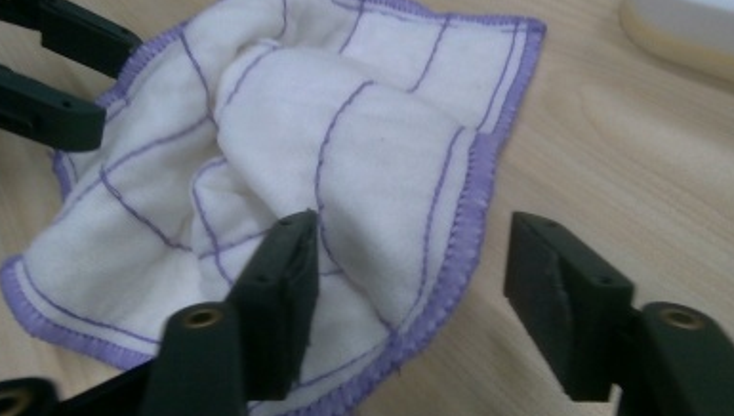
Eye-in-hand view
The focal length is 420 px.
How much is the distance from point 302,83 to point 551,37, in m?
0.122 m.
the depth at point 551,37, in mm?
184 mm.
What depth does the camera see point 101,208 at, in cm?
13.4 cm.
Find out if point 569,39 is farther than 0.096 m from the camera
Yes.
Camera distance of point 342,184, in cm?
10.4 cm.
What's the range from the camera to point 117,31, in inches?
7.2 in.
